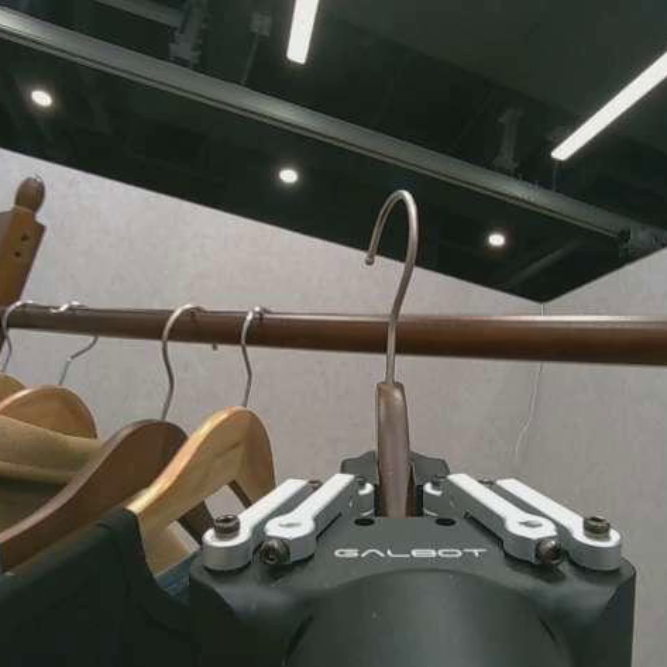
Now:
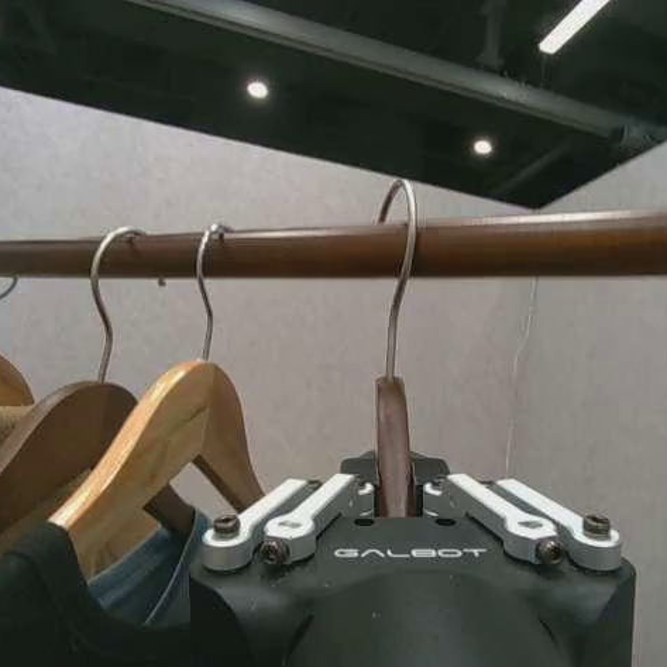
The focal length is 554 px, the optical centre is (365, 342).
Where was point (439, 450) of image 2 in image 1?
hidden
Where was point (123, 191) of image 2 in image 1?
[160, 262]
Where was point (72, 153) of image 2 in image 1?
[119, 226]
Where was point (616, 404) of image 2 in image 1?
[615, 493]
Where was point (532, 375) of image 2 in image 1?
[535, 460]
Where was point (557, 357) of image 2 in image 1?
[559, 444]
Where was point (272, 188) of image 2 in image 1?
[297, 268]
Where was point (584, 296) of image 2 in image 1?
[586, 386]
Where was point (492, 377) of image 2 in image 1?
[496, 460]
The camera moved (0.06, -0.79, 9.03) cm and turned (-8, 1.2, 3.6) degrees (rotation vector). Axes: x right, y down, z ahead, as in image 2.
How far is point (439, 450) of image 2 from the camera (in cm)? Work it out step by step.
In image 1: hidden, so can't triangulate
Depth ≈ 189.2 cm
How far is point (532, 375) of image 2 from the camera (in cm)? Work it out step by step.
In image 1: (535, 460)
Lens distortion: small
Corrected for the turn = (535, 460) rotated by (8, -1.2, -3.6) degrees = (524, 370)
Parallax in x = 524 - 532 = -8 px, too small to triangulate
Depth ≈ 187.9 cm
